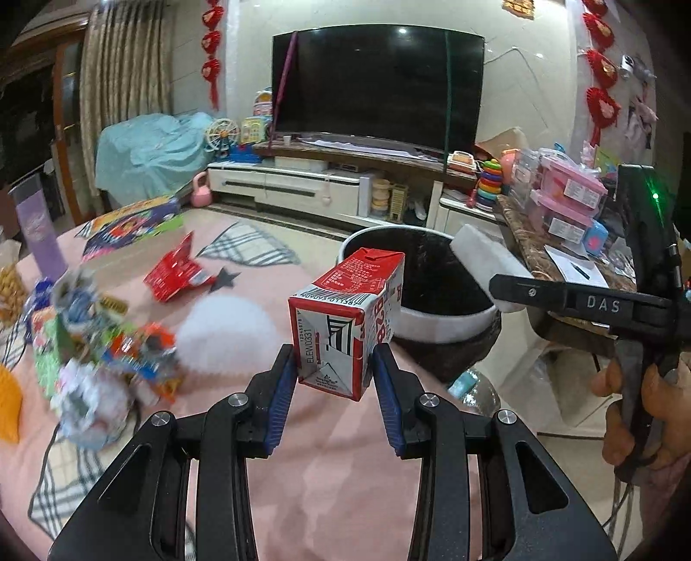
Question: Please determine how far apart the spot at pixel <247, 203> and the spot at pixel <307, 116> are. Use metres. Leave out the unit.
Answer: 0.70

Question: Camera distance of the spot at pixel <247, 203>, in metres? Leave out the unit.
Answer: 1.68

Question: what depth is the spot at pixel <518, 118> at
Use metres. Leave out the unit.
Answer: 0.94

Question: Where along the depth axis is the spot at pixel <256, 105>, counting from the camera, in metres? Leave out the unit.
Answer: 1.57

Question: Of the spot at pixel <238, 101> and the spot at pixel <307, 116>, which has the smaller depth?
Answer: spot at pixel <307, 116>

